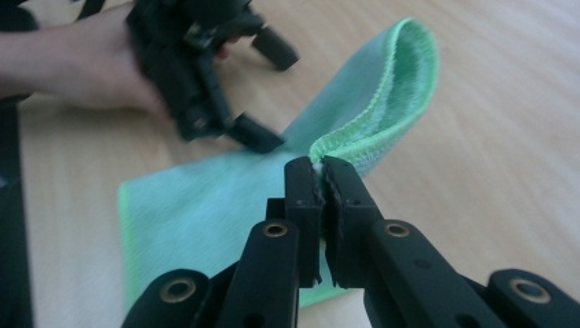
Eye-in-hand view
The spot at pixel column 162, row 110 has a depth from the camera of 8 in.
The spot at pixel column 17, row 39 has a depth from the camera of 8 in.
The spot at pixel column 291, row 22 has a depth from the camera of 13 in.
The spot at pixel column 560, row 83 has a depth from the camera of 11 in.
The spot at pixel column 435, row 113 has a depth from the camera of 10 in.
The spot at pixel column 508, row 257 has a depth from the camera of 8 in.
